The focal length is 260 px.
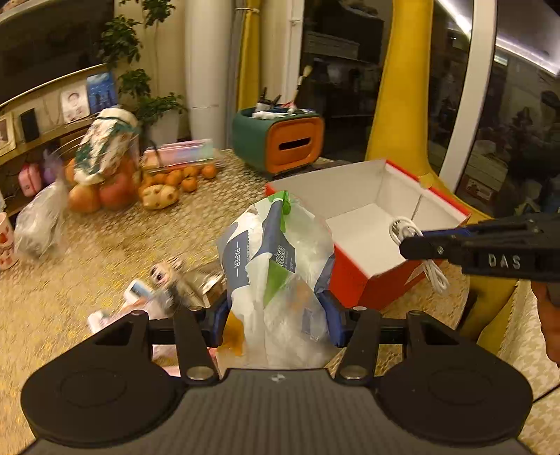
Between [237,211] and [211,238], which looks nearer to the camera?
[211,238]

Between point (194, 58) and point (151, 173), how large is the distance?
51.21 inches

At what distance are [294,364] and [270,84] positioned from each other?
5.859 feet

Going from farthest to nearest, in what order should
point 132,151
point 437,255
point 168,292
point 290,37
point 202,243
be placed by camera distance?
point 290,37
point 132,151
point 202,243
point 168,292
point 437,255

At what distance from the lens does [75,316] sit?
292mm

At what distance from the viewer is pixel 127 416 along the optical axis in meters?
0.04

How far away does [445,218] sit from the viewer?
405 millimetres

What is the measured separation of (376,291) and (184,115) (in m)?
1.82

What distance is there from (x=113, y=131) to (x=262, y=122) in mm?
323

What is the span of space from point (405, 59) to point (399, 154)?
268 millimetres

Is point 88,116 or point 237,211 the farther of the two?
point 88,116

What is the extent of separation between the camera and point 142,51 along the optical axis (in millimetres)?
1249

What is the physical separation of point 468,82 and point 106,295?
1315 mm

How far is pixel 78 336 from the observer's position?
26.9 centimetres

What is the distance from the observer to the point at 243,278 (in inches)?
4.52

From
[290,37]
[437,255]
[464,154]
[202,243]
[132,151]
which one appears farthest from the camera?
[290,37]

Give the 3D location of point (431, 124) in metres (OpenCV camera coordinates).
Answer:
(1.084, -0.768, 1.499)

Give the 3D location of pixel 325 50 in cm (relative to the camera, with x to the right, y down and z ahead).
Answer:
(36.4, -137.8, 160.1)

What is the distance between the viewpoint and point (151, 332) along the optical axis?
0.278 feet

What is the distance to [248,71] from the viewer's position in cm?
141.9

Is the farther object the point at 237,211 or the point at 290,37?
the point at 290,37

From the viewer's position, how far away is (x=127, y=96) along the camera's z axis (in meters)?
1.41

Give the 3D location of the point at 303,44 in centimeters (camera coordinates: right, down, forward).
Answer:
(16.6, -118.9, 133.7)
